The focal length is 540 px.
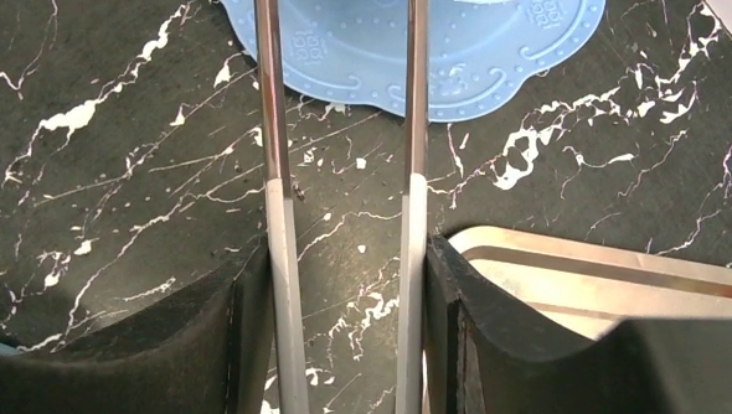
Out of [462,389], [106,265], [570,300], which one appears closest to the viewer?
[462,389]

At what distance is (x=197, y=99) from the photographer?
293 millimetres

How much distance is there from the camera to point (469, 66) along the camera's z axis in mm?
313

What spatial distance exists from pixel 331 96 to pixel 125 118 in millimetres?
110

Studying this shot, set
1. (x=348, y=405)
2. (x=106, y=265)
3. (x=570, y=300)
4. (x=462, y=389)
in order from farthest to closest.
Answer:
(x=570, y=300)
(x=348, y=405)
(x=106, y=265)
(x=462, y=389)

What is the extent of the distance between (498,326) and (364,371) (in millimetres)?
239

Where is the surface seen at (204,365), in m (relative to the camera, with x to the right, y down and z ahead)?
(-0.025, 0.024, 0.084)

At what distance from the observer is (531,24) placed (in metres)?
0.321

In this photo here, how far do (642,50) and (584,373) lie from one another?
0.364 m

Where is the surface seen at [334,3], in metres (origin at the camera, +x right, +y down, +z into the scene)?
(-0.018, -0.117, 0.302)

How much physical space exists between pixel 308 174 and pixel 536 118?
5.74 inches

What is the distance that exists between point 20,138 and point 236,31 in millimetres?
123

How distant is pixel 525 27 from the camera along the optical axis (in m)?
0.320

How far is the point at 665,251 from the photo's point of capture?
0.346 m

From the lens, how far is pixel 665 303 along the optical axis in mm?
343

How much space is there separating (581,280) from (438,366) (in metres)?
0.251

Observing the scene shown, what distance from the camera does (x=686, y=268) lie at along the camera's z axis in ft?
1.109

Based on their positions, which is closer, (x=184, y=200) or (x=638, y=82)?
(x=184, y=200)

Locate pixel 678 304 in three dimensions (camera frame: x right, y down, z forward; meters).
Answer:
(0.202, 0.063, 0.345)

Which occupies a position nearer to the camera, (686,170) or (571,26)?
(571,26)

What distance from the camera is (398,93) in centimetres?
30.0

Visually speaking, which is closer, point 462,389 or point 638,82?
point 462,389

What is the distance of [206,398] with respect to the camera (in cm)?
8.6
